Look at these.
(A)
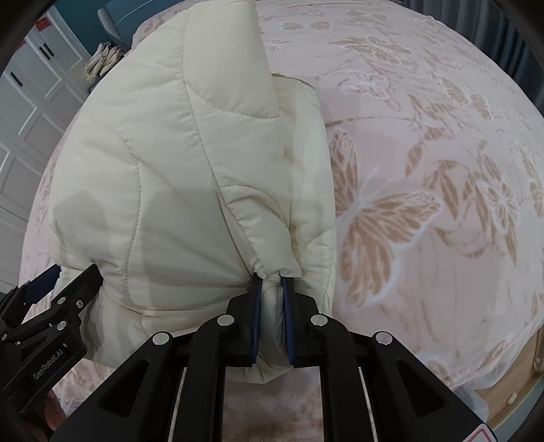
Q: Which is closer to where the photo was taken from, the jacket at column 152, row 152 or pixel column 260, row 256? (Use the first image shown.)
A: the jacket at column 152, row 152
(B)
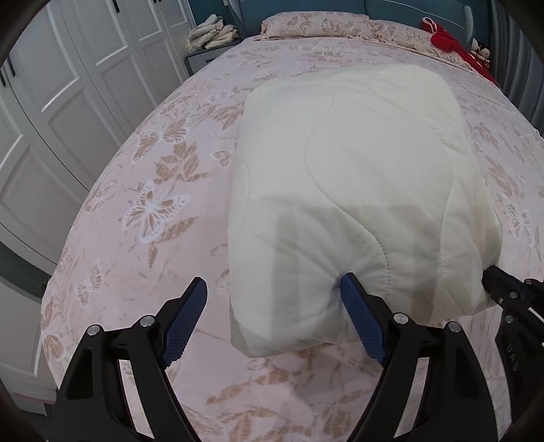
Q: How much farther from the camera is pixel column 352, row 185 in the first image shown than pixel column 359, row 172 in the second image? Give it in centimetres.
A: 3.8 centimeters
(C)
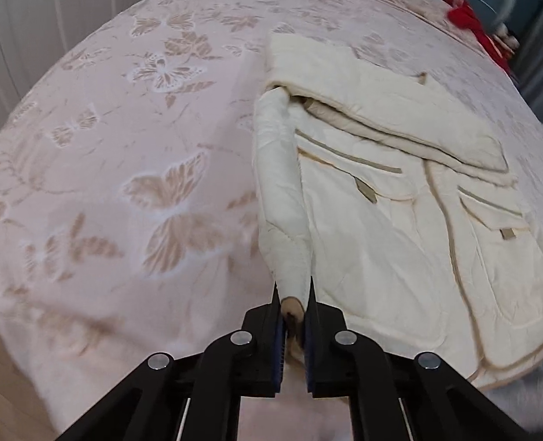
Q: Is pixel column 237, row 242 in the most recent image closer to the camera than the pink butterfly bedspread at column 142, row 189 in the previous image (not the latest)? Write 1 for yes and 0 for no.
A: 1
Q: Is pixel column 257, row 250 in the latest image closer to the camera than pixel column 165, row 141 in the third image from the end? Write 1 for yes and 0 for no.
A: 0
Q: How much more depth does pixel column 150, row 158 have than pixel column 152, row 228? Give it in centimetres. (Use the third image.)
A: 3.6 centimeters
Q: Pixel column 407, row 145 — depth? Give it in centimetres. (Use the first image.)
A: 15.0 centimeters
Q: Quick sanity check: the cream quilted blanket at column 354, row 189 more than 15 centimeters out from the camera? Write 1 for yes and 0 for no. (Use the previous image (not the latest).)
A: 0
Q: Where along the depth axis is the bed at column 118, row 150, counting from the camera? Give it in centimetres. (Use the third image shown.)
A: 26.8 centimeters
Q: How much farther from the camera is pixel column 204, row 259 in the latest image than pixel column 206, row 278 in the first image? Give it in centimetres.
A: 13.1 centimeters
